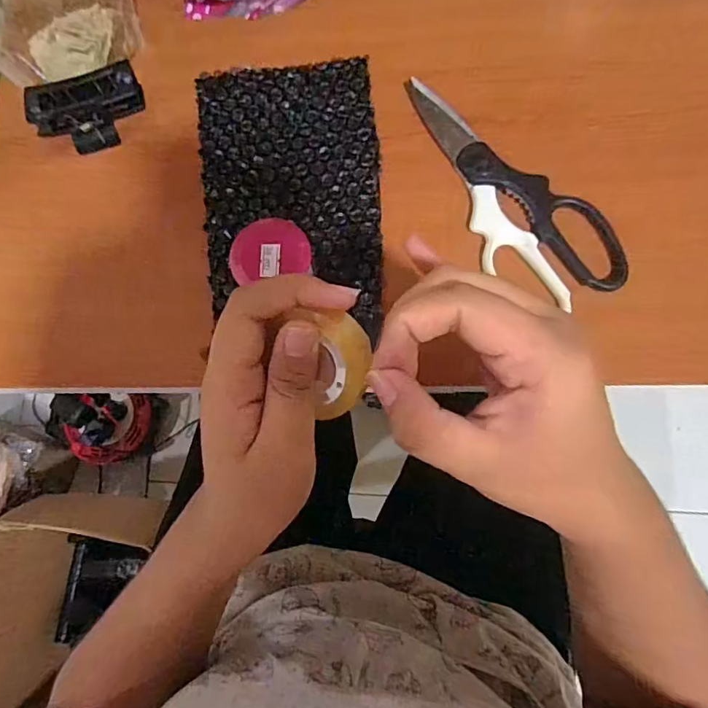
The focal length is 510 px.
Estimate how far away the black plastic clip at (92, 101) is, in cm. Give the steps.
Edge pixels: (28, 123), (143, 90)
Actual size ≈ 8.9 cm
Apparent size = √((143 - 28)² + (123 - 90)²) = 120 px
Distance from the camera = focal length · actual size / apparent size = 510 · 8.9 / 120 = 37.8 cm
